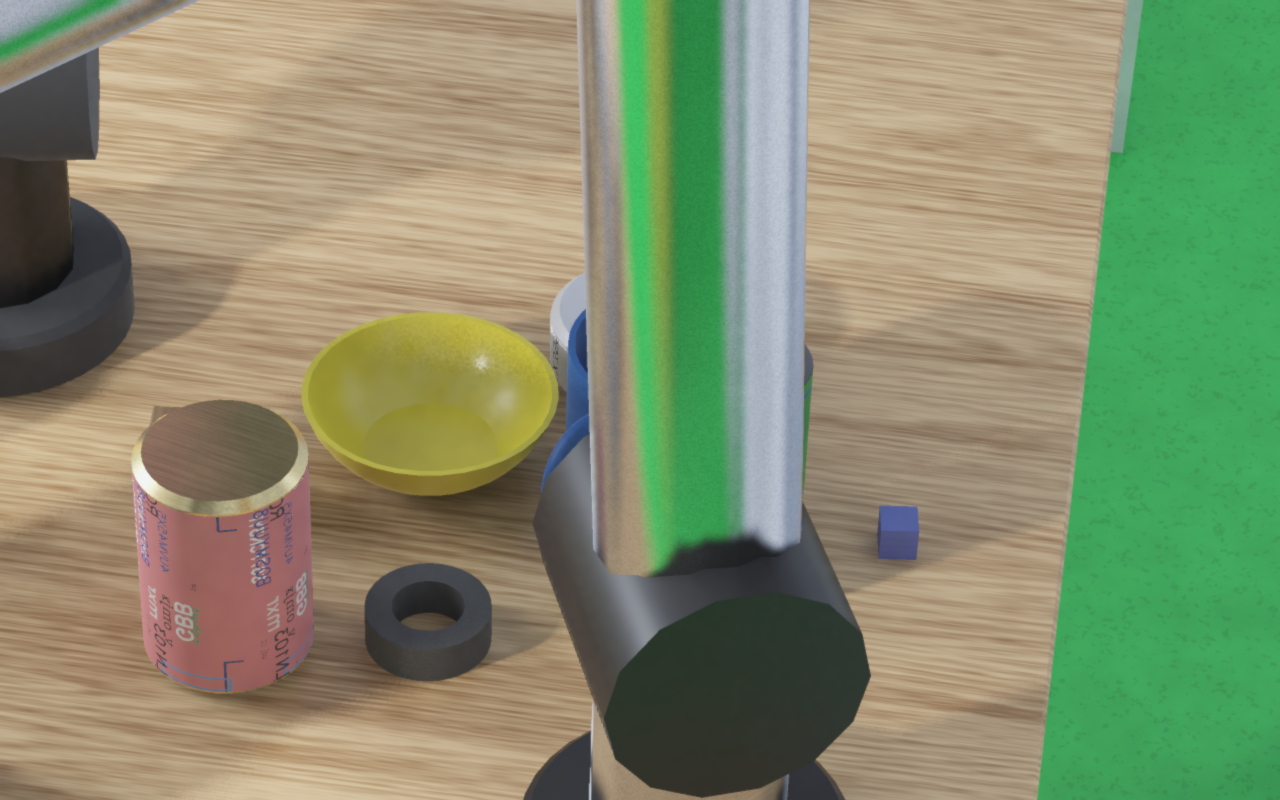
Q1. Compute the depth of the block seen at (x=898, y=532) in camera coordinates. Report lengths in centimeters. Return JSON.
A1. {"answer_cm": 176}

Q2. Compute the depth of the can seen at (x=224, y=545) in camera coordinates. Report lengths in centimeters. Return JSON.
A2. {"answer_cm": 163}

Q3. Compute the depth of the bowl seen at (x=429, y=401) in camera coordinates. Report lengths in centimeters. Return JSON.
A3. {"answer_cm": 184}

Q4. Compute the depth of the spot at pixel (x=967, y=541) in camera coordinates. Report lengths in centimeters. Return JSON.
A4. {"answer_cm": 178}

Q5. Compute the depth of the spot at pixel (x=359, y=382) in camera coordinates. Report lengths in centimeters. Return JSON.
A5. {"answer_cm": 183}

